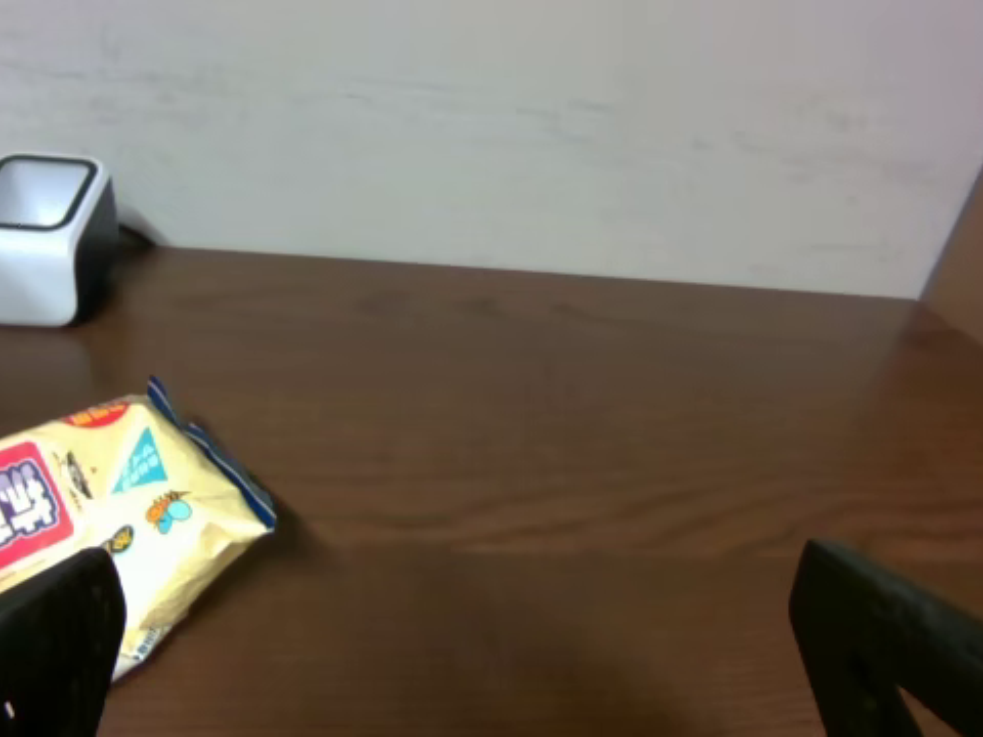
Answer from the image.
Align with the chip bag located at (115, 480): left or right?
left
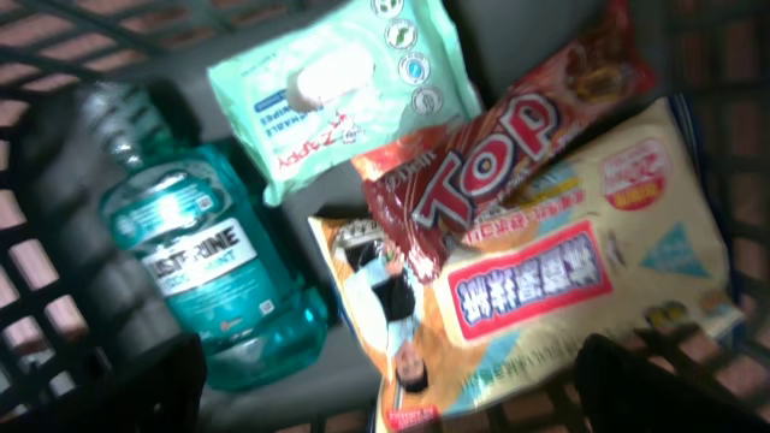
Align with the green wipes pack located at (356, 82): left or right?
left
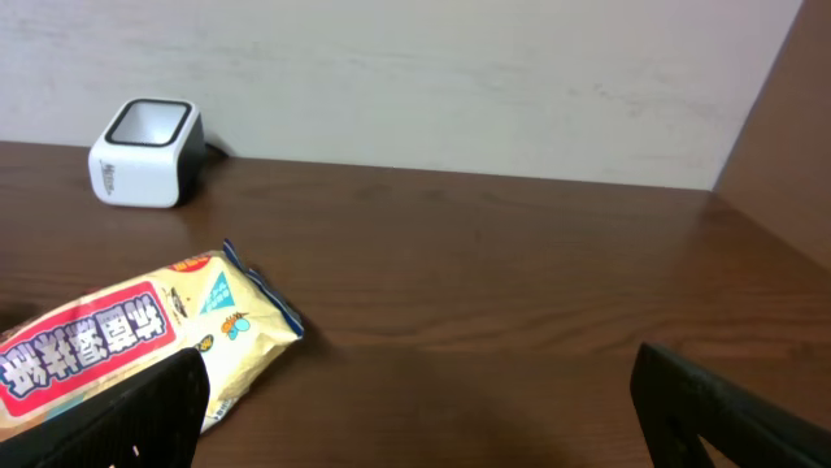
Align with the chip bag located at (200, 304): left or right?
left
